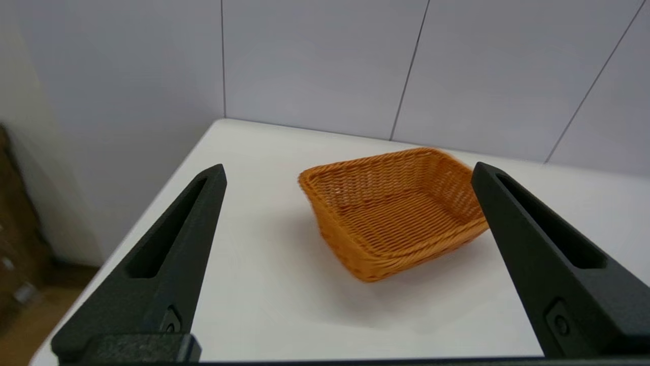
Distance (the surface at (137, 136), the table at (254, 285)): 59 cm
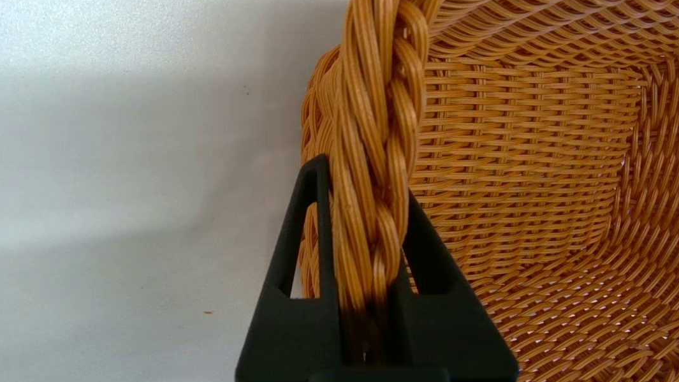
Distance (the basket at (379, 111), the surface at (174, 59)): 9 cm
